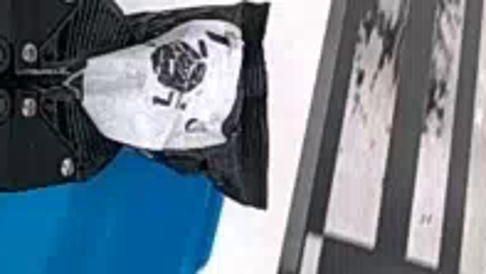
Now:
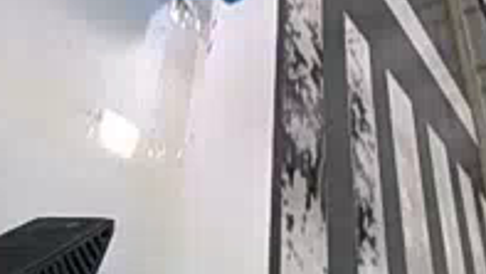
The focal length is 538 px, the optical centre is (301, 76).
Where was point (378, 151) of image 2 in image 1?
[463, 27]
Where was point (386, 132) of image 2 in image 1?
[475, 8]
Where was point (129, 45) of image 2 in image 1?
out of view
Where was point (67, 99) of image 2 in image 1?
out of view
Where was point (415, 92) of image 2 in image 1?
out of view
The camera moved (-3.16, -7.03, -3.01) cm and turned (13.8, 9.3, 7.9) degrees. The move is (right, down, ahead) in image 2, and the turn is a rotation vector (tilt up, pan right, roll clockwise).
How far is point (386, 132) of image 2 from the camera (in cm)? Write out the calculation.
In image 1: (475, 8)
Lens distortion: small
With the camera's turn undone = (475, 8) rotated by (-13.8, -9.3, -7.9) degrees = (380, 122)
Parallax in y = 122 - 132 = -10 px
Pixels from centre = 122 - 76 = 46 px
Depth = (focal length * move down - pixels from centre * move ahead) / parallax = (538 * (-7.03) - 46 * (-3.01)) / (-10) = (-3782.14 - (-138.46)) / (-10) = -3643.68 / (-10) = 364.4 cm
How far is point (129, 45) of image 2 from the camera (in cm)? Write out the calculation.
In image 1: out of view, so can't triangulate
Depth ~ 50.3 cm
